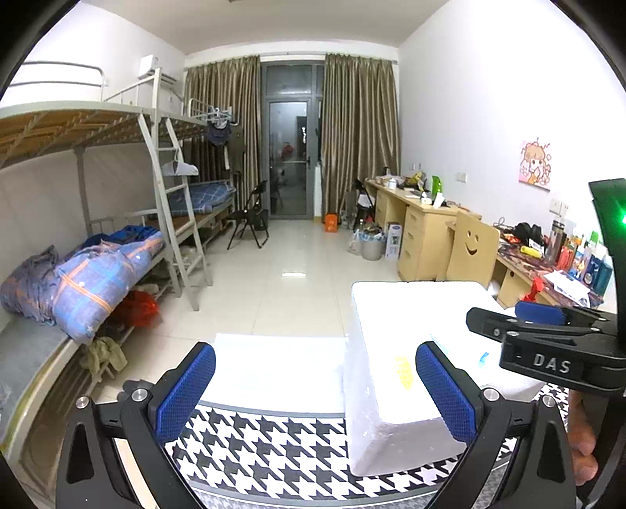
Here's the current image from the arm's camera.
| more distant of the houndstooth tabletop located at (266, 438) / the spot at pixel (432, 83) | the spot at pixel (432, 83) |
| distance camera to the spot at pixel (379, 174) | 11.0ft |
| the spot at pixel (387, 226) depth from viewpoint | 8.2ft |
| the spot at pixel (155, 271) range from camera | 6.3ft |
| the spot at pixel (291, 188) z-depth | 11.9ft |
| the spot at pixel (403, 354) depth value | 1.0ft |
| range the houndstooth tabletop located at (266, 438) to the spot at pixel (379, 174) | 12.1ft |
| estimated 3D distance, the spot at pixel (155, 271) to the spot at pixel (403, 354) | 7.5ft |
